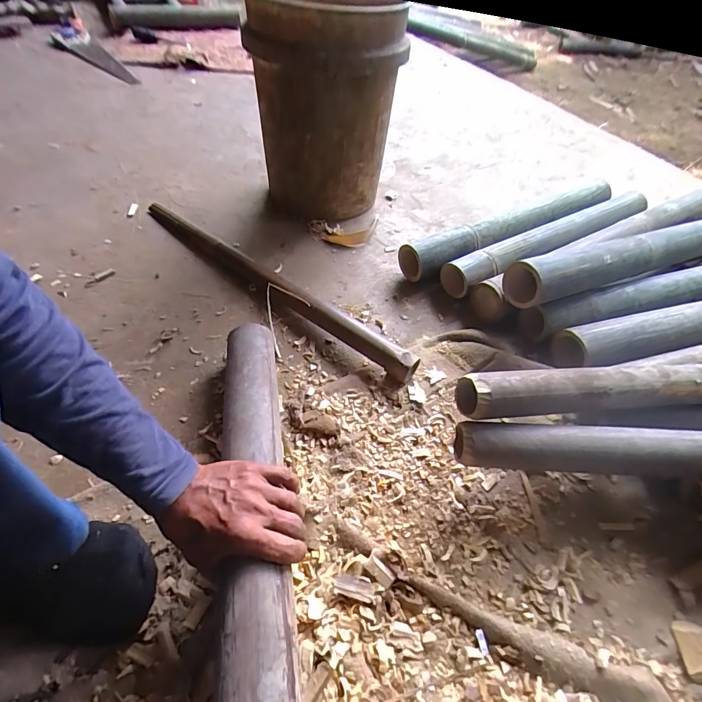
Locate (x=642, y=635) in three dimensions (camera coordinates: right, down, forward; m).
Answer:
(0.323, 0.315, 0.430)

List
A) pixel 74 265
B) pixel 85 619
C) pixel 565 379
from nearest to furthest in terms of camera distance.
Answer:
pixel 85 619
pixel 565 379
pixel 74 265

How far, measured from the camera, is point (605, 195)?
0.938 m

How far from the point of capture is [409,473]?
0.530m

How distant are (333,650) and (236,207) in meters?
0.809

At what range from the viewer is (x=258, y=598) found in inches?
13.53

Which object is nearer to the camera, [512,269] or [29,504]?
[29,504]

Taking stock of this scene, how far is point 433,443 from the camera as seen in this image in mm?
558

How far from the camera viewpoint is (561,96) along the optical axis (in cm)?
201.3

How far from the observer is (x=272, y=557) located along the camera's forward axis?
0.365 m

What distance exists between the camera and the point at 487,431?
467mm

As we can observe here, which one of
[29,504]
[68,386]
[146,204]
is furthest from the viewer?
[146,204]

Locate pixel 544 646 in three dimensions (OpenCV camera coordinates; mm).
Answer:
(204, 312, 410)

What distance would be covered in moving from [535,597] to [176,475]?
0.421 meters

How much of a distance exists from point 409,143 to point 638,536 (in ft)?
3.410

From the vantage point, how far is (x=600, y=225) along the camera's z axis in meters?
0.836

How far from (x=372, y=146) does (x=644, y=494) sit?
0.760 metres

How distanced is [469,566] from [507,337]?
376 millimetres

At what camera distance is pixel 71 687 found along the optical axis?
373 millimetres

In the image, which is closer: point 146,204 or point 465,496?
point 465,496

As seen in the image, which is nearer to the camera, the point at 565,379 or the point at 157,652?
the point at 157,652

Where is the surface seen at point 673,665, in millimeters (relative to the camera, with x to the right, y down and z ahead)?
(347, 338, 417)

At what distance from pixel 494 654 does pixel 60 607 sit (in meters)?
0.451
